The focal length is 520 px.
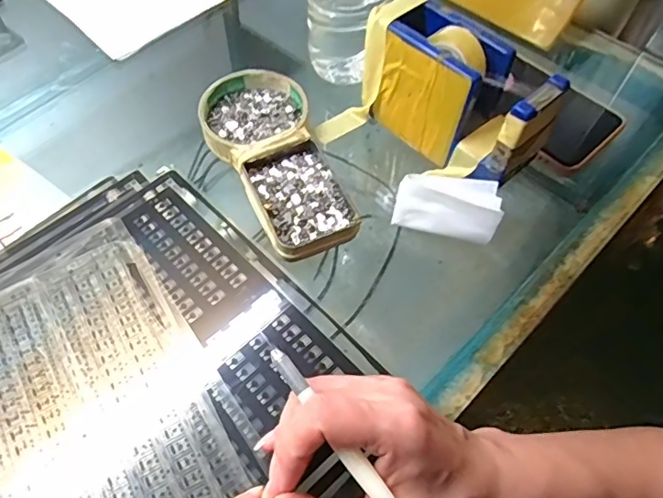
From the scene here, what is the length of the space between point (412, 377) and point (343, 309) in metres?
0.096

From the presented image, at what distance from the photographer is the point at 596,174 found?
595 millimetres

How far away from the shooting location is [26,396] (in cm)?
29.5

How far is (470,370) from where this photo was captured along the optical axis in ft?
1.066

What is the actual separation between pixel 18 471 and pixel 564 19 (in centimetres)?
53.0

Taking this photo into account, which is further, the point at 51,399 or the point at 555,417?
the point at 555,417

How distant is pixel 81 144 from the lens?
677 millimetres

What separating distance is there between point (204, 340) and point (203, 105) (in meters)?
0.196

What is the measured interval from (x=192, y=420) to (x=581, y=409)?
3.506 ft

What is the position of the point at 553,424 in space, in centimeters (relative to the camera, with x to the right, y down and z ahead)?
(46.4, 37.0, 110.2)

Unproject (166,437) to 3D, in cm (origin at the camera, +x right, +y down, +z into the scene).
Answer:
(-9.6, 10.9, 28.4)

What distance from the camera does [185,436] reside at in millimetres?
286

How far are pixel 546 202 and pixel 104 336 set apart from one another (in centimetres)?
49.4

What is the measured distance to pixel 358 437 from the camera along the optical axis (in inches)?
8.66

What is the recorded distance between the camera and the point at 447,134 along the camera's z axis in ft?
1.252

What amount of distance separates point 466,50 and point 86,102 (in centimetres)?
53.1

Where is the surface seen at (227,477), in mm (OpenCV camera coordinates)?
(-58, 128, 276)

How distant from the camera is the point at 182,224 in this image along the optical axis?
37.1 centimetres

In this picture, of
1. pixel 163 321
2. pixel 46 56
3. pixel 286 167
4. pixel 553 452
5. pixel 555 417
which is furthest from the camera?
pixel 555 417

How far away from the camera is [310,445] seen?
219 mm

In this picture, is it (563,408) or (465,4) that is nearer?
(465,4)

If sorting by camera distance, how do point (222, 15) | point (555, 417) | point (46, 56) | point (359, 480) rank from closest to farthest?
point (359, 480) < point (46, 56) < point (222, 15) < point (555, 417)

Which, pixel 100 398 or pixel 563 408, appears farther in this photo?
pixel 563 408
